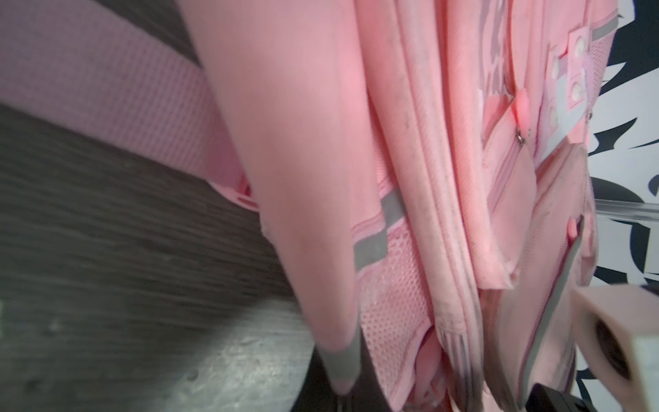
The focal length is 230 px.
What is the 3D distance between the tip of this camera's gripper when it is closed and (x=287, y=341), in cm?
2.8

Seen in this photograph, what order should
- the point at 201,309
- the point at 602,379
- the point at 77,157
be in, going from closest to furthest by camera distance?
the point at 77,157 < the point at 201,309 < the point at 602,379

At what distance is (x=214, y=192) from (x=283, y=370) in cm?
8.3

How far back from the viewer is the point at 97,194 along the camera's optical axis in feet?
0.21

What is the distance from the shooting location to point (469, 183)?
0.09 meters

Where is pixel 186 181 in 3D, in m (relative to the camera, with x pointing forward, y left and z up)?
(0.076, 0.050, 0.005)

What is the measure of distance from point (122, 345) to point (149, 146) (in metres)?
0.06

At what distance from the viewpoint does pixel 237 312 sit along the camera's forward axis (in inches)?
3.60

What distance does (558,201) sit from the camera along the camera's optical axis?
0.17m

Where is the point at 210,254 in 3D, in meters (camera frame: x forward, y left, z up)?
(0.083, 0.045, -0.019)

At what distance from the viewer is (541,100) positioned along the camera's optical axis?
0.538 feet

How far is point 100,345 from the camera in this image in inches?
2.66

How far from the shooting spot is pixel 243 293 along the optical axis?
3.62 inches

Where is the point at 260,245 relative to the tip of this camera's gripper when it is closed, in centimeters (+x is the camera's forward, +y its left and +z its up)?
(0.0, 3.0, 3.3)

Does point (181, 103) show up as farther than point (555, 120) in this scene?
No

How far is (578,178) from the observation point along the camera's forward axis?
187mm

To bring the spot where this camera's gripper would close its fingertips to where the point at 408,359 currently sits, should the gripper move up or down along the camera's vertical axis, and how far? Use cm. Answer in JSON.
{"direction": "down", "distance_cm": 2.2}

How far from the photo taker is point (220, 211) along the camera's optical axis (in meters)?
0.08

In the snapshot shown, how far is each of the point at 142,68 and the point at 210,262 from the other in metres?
0.06

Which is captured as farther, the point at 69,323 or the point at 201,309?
the point at 201,309

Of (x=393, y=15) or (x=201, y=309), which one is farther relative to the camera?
(x=201, y=309)

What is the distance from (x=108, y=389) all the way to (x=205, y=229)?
0.05 meters

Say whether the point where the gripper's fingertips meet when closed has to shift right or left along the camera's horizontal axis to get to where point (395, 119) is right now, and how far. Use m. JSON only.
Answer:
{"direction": "right", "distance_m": 0.020}

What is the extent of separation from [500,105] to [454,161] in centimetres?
7.5

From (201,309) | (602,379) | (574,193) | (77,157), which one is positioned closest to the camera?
(77,157)

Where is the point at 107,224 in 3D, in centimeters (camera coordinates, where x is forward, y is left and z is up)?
(6.6, 6.5, -0.7)
